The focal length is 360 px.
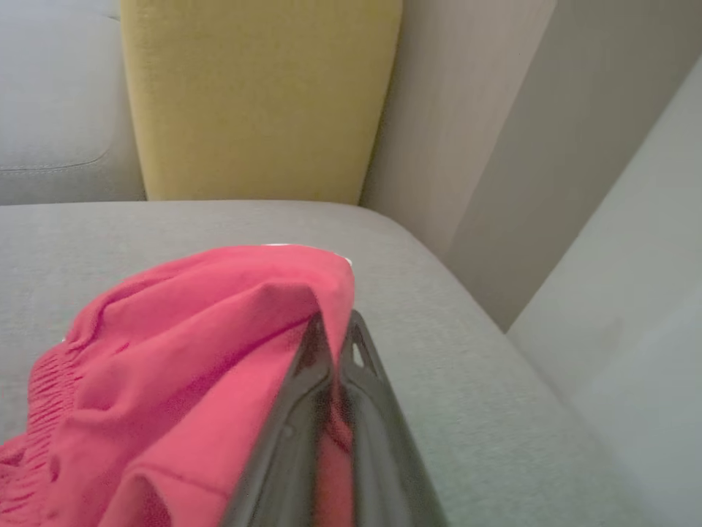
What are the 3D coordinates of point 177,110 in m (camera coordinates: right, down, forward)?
(-0.189, -0.167, 0.395)

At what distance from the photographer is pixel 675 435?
15.02 inches

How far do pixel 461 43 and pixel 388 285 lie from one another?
0.255m

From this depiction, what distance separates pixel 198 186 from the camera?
445mm

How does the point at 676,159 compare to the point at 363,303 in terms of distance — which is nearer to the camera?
the point at 363,303

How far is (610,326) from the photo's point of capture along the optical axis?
0.456 meters

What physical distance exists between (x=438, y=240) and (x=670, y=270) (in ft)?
0.815

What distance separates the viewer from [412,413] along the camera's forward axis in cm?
20.6

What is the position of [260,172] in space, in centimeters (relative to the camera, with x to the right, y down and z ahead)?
(-11.3, -11.3, 45.6)

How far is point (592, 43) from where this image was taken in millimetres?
323

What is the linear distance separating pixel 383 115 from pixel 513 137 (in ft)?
0.642

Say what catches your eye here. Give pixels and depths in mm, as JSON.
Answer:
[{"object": "pale upright panel", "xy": [631, 219], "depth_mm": 440}, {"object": "yellow back cushion", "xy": [259, 95], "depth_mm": 405}]

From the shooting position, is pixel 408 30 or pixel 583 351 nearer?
pixel 408 30

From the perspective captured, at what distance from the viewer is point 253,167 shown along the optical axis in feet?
1.469

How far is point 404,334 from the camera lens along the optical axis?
10.17 inches

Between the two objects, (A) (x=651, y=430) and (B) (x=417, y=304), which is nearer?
(B) (x=417, y=304)

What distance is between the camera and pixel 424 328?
0.267m

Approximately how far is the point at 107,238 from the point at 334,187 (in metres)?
0.305
